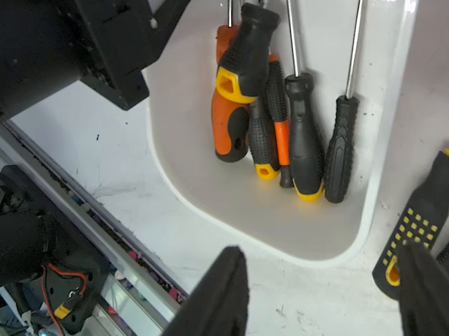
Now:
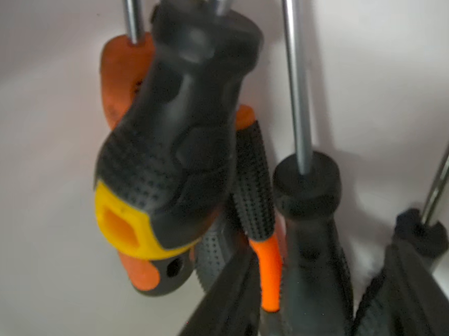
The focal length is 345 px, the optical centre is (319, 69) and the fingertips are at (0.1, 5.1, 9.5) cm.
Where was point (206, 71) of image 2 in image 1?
[261, 25]
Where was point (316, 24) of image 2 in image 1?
[300, 15]
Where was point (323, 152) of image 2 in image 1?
[305, 71]
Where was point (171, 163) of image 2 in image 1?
[247, 58]
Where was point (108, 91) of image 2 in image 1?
[219, 44]
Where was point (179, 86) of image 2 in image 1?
[251, 30]
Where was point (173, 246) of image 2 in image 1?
[246, 94]
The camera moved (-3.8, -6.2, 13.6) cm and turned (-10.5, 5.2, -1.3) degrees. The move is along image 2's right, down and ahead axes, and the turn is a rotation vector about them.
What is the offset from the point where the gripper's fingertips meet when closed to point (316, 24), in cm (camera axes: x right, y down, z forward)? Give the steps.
Same point in image 1: (300, 15)
Lens distortion: small, but non-square pixels can throw off triangulation
Estimated depth ≈ 9.5 cm
Right of the camera = (x − centre x) × depth / focal length = (316 − 319) × 9.5 / 345 = -0.1 cm
Down from the camera = (y − centre y) × depth / focal length = (24 − 69) × 9.5 / 345 = -1.2 cm
From the fingertips = (right, down, depth) − fingertips = (-0.1, -1.2, 9.5) − (0.1, 5.1, 9.5) = (-0.2, -6.3, 0.0) cm
Between the fingers? no
